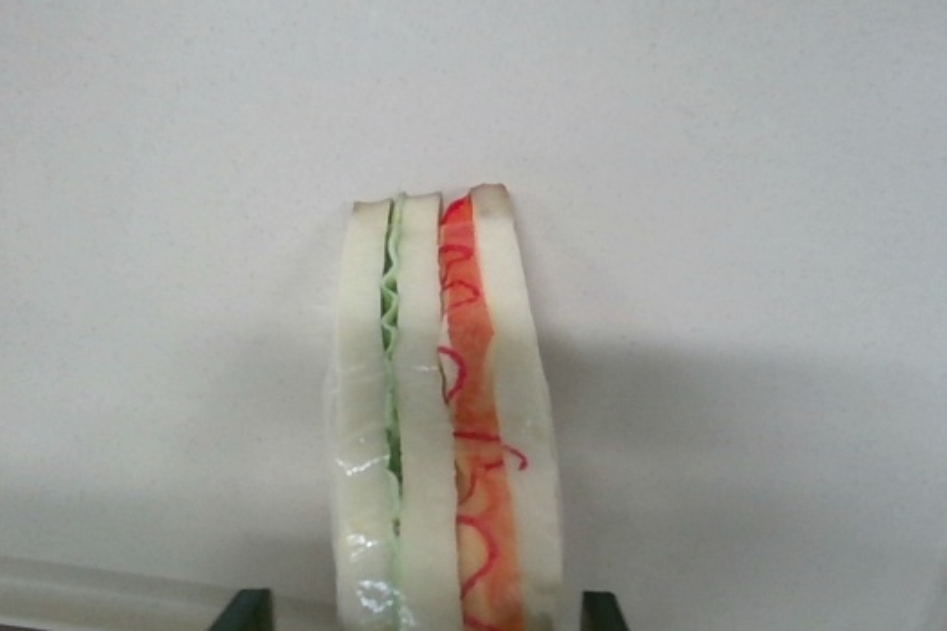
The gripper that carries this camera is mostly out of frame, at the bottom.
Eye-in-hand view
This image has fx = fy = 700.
the tray @ (x=776, y=161) lateral side vs the fingertips = Right.
the tray @ (x=776, y=161) along-axis offset from the gripper tips = 6cm.
the tray @ (x=776, y=161) above/below tool axis (wrist cam) = Up by 11cm.
